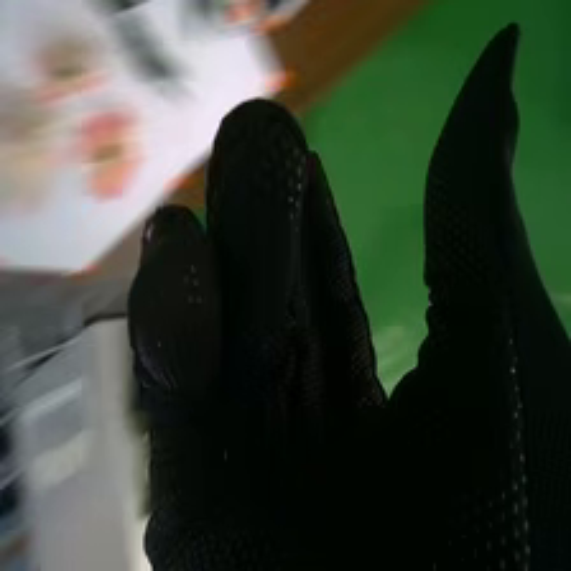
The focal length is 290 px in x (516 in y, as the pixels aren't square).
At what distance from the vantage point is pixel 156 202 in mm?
351

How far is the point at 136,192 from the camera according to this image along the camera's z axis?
319 mm

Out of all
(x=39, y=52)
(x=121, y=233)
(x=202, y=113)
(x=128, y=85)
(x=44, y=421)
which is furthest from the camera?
(x=44, y=421)

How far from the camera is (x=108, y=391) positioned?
104.14 inches

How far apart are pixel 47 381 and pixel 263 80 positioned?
9.934 ft

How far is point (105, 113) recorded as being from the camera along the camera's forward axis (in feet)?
0.757

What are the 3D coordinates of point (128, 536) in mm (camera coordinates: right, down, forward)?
(-1418, 1265, 2538)

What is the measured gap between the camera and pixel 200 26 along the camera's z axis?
219 mm

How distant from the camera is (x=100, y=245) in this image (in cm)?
35.9

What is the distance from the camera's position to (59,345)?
99.03 inches

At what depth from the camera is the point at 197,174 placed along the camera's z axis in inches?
13.85

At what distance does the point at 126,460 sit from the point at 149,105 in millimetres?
2951

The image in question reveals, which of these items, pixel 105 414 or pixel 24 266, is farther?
pixel 105 414

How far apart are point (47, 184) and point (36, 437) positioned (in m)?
2.910

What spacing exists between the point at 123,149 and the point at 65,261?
15.0 centimetres

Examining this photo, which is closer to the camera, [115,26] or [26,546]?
[115,26]

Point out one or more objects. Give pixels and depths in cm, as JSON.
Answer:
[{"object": "flowers", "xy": [108, 151], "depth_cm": 25.9}]

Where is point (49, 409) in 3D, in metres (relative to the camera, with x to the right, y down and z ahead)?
(-2.013, 0.595, 2.408)
